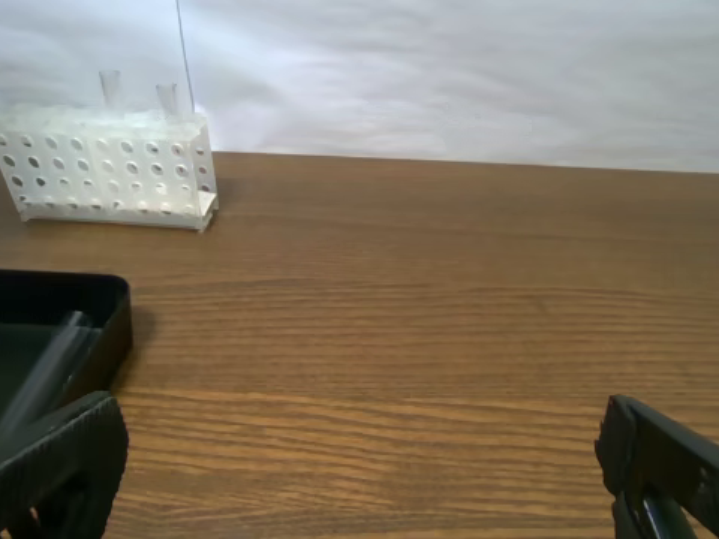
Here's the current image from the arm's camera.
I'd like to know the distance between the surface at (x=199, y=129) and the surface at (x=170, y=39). ~19.0 cm
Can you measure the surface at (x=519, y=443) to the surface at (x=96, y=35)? ~58.5 cm
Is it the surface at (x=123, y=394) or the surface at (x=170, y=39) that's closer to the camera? the surface at (x=123, y=394)
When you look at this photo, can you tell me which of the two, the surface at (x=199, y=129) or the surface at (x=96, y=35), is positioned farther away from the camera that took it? the surface at (x=96, y=35)
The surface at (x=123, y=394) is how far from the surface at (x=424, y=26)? ~46.0 cm
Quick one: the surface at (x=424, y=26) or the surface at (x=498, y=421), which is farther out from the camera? the surface at (x=424, y=26)
